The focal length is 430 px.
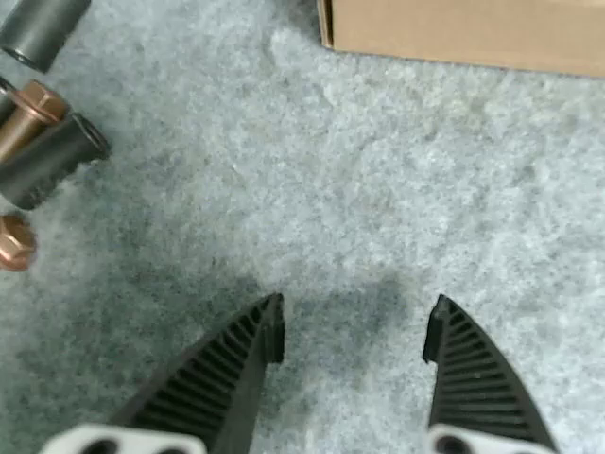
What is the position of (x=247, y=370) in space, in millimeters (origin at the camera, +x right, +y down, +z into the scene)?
(-15, 32, 96)

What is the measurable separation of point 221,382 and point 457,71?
123 millimetres

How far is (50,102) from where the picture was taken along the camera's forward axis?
143mm

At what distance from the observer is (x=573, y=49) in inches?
5.18

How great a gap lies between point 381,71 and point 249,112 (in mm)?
48

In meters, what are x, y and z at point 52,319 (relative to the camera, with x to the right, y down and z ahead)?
(-0.085, 0.030, 0.139)

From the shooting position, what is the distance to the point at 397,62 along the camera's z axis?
0.148 meters

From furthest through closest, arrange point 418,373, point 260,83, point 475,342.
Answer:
point 260,83, point 418,373, point 475,342

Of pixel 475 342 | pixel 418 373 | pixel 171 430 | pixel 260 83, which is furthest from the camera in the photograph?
pixel 260 83

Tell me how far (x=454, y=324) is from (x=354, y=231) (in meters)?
0.044

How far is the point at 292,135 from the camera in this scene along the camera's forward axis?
145 millimetres

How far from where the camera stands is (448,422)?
0.264 ft

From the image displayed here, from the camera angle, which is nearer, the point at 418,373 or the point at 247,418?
the point at 247,418

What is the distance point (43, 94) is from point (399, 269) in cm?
13.0

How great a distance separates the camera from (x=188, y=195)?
5.63 inches

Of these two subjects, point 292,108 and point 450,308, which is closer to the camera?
point 450,308

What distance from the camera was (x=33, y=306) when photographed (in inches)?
5.50

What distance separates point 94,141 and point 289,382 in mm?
99

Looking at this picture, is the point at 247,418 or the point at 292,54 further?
the point at 292,54

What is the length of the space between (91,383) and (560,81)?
181mm

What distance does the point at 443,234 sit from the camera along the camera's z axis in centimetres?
13.5

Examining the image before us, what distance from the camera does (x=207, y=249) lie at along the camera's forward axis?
5.49 inches

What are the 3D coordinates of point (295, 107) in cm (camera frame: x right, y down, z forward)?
(-0.6, -4.1, 14.7)
